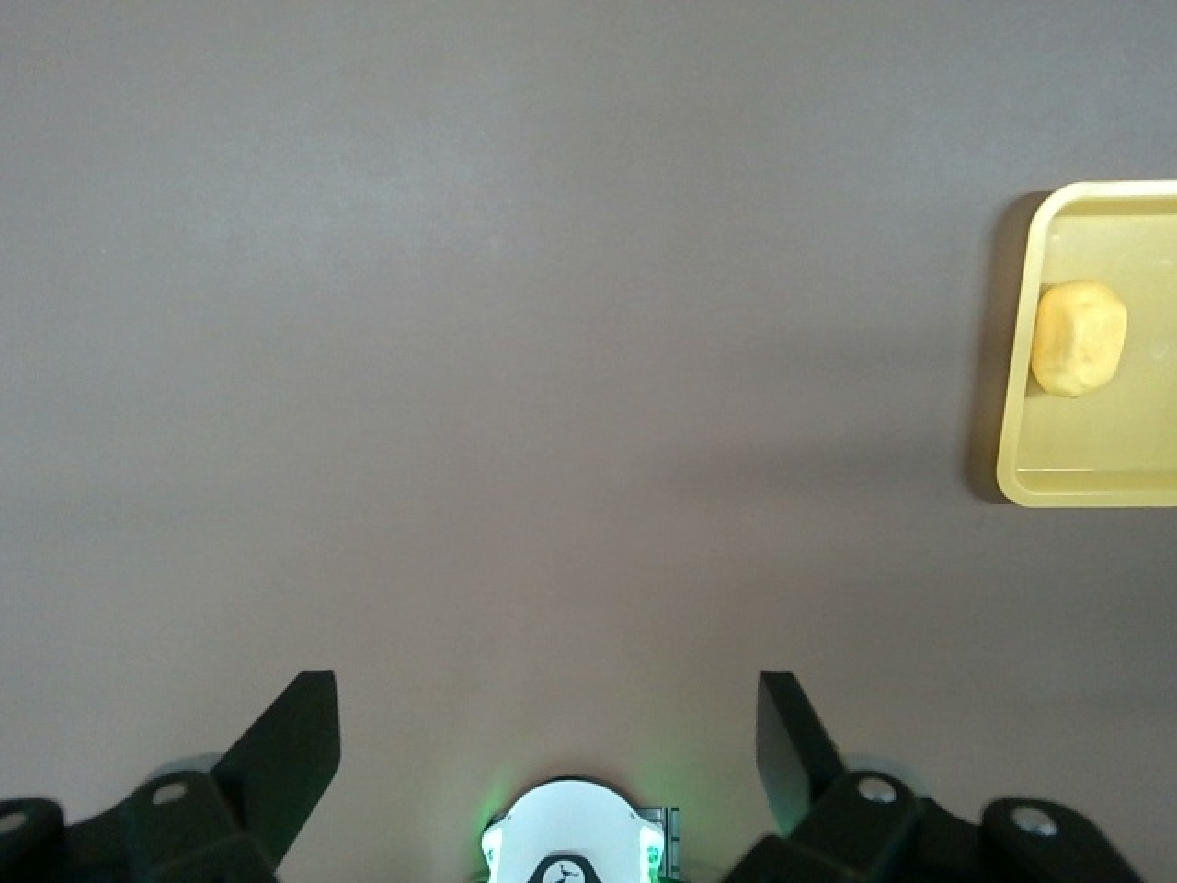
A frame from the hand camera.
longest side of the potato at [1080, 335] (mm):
89
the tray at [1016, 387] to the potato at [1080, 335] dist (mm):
59
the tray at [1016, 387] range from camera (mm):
587
